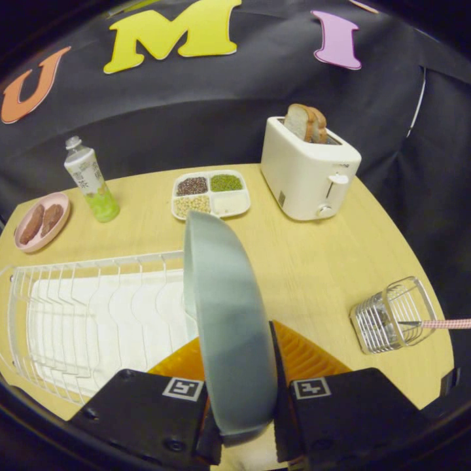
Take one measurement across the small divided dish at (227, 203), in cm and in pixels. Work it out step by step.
True size ≈ 17.5 cm
Opposite edges: (171, 197), (248, 192)
Size in the image = √((248 - 171)² + (197 - 192)²) = 77 px
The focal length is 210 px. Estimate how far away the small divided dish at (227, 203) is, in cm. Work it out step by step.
Distance from the camera = focal length · true size / size in the image = 210 · 17.5 / 77 = 47.7 cm
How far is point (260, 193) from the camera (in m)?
0.488
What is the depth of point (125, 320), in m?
0.257
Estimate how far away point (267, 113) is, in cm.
48.6
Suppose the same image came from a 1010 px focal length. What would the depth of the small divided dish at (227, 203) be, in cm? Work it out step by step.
Distance from the camera = focal length · true size / size in the image = 1010 · 17.5 / 77 = 229.5 cm
